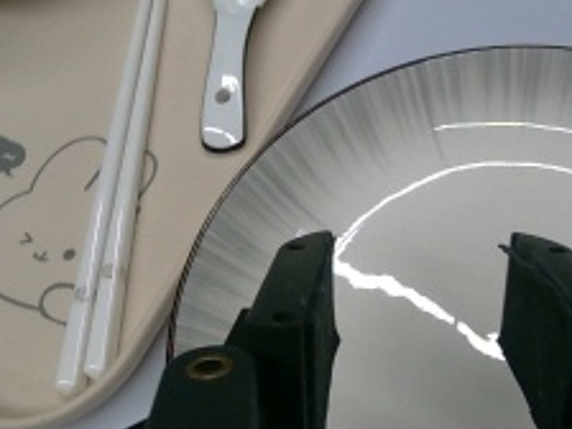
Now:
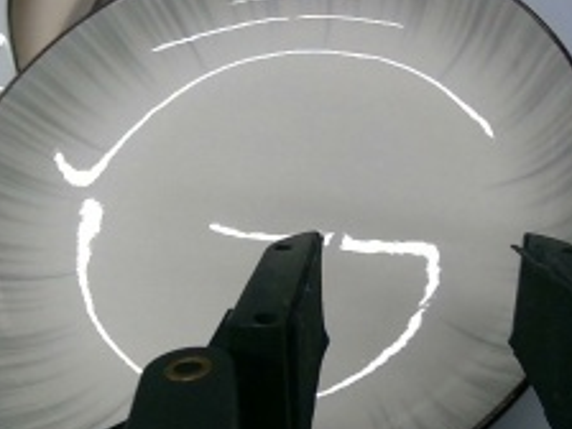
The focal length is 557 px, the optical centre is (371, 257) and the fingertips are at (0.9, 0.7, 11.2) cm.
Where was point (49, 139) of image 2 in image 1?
[283, 212]
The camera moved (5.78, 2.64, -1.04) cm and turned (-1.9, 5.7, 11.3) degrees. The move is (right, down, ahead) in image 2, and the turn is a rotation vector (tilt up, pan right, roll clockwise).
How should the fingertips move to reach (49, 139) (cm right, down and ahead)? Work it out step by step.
In image 1: (283, 212)
Lens distortion: small
With the camera's turn undone = (283, 212) rotated by (1.9, -5.7, -11.3) degrees = (216, 216)
Parallax in x = 216 - 49 = 167 px
Pixels from centre = 216 - 371 = -155 px
Depth = (focal length * move right - pixels from centre * move ahead) / parallax = (557 * 5.78 - (-155) * (-1.04)) / 167 = (3219.46 - 161.2) / 167 = 3058.26 / 167 = 18.3 cm
Right of the camera = (x - centre x) * depth / focal length = (49 - 371) * 18.3 / 557 = -10.6 cm
Down from the camera = (y - centre y) * depth / focal length = (139 - 257) * 18.3 / 557 = -3.9 cm
From the fingertips = (right, down, depth) - fingertips = (-10.6, -3.9, 18.3) - (0.9, 0.7, 11.2) = (-11.5, -4.6, 7.1) cm
Would the fingertips close on that exact spot? no
